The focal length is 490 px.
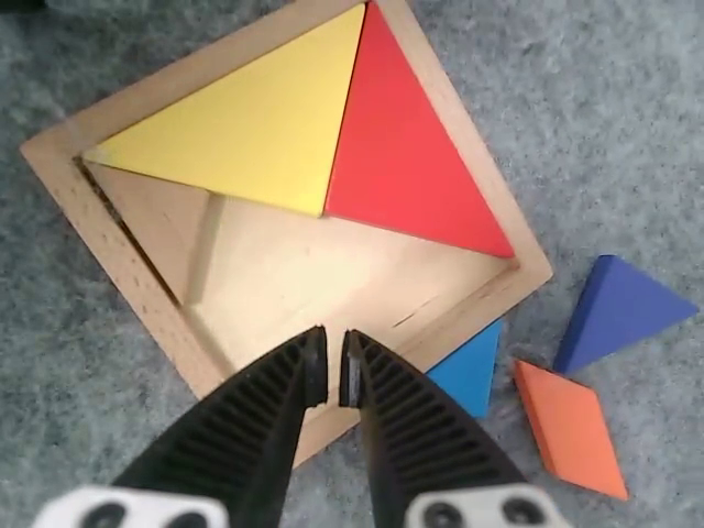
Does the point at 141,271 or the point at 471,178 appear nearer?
the point at 141,271

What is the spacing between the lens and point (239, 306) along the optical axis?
0.511ft

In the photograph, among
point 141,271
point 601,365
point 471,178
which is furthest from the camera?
point 601,365

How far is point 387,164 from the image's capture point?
0.161 meters

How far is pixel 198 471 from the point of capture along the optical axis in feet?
0.268

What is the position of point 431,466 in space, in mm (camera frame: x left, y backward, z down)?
(-12, -86, 35)

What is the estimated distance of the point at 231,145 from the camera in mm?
148

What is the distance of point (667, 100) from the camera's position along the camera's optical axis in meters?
0.202

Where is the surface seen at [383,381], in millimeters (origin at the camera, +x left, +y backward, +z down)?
(-5, -111, 26)

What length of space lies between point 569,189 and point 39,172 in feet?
0.578

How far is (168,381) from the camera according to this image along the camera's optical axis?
6.08 inches

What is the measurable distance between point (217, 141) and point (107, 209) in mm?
37

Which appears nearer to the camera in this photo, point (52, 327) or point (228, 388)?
point (228, 388)

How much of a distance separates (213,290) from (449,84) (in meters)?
0.103

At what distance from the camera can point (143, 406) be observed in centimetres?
15.3

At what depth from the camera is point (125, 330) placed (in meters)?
0.151

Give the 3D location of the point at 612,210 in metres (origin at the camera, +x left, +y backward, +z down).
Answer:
(-0.098, -0.195, -0.021)

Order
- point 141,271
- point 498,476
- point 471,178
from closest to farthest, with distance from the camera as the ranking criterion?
point 498,476 < point 141,271 < point 471,178

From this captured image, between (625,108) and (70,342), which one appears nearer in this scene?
(70,342)

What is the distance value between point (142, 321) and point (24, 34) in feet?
0.294

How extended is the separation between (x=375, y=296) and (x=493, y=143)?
71mm

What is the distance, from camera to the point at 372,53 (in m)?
0.158
